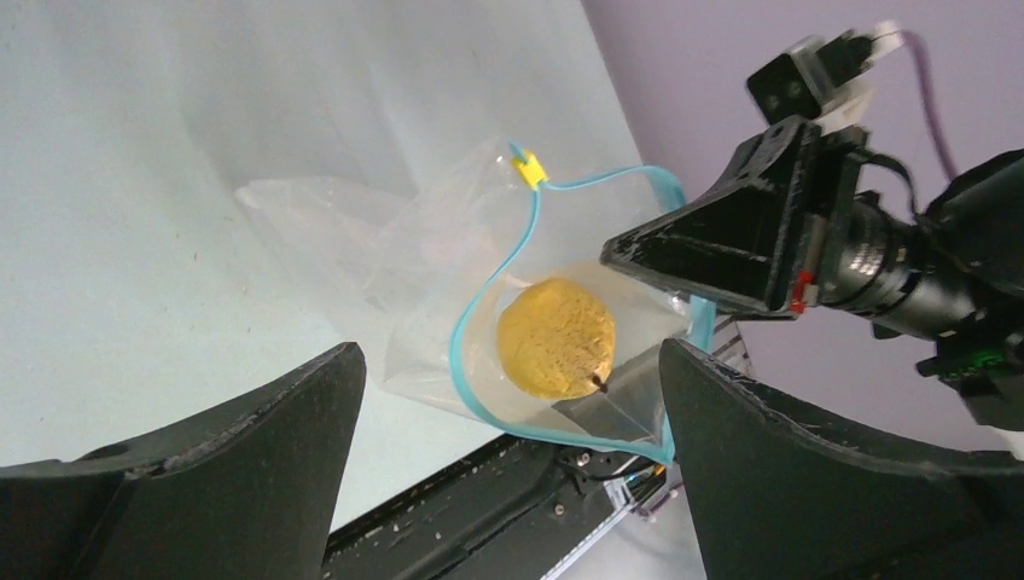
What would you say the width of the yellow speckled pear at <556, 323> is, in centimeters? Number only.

7

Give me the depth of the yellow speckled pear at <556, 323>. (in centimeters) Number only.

29

